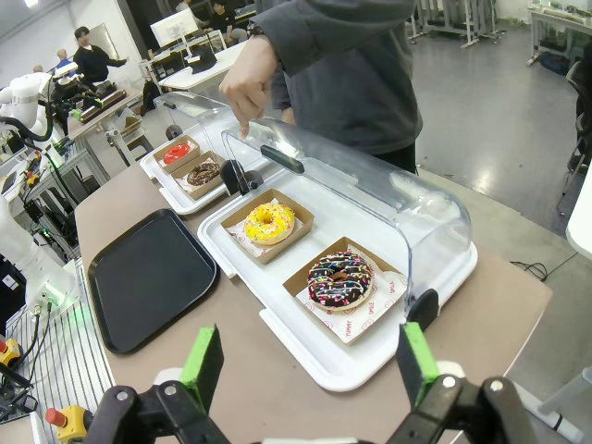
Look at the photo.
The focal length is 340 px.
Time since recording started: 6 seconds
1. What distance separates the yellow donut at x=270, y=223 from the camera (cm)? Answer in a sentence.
The depth is 58.7 centimeters.
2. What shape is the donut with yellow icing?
It is a round ring with a hole in the middle.
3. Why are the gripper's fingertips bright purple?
They aren't purple; the gripper's fingertips have bright green on them.
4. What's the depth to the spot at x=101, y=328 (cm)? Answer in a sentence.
It's about 54.8 centimeters away.
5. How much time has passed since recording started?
6 seconds
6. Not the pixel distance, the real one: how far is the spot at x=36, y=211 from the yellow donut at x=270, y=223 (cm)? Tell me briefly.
roughly 228.9 centimeters
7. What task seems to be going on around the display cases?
Donuts seem to be being set out in clear-covered cases, perhaps for a robot to handle.
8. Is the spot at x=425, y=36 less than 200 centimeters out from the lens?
No
